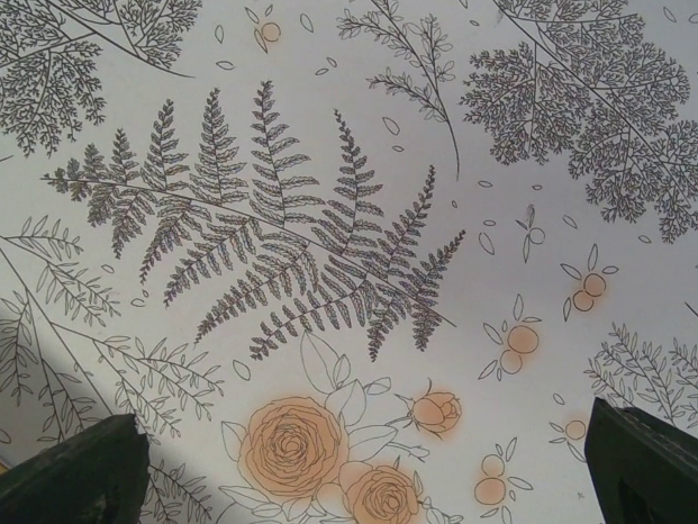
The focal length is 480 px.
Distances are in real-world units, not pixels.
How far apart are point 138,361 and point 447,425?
0.121 meters

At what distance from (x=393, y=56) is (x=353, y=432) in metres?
0.147

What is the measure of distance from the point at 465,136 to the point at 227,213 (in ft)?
0.320

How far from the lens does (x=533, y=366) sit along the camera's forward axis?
0.620 ft

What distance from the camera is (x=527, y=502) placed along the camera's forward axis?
0.616ft

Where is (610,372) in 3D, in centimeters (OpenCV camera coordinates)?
(10.6, 4.5, 19.0)

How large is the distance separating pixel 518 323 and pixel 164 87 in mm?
164

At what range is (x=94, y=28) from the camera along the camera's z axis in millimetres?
184

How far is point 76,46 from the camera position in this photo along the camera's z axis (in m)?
0.184

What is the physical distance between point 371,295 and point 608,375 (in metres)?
0.102

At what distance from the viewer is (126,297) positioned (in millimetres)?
183

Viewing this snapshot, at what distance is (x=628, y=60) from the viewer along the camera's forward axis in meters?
0.194

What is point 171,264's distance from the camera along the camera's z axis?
0.603 ft

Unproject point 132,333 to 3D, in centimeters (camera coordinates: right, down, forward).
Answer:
(-8.1, 2.7, 18.3)

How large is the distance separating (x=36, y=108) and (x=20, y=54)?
0.068 feet

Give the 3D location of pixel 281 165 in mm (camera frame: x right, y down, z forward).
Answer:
(-26, -37, 186)

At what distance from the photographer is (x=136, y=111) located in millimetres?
184

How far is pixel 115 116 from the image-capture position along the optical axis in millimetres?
184
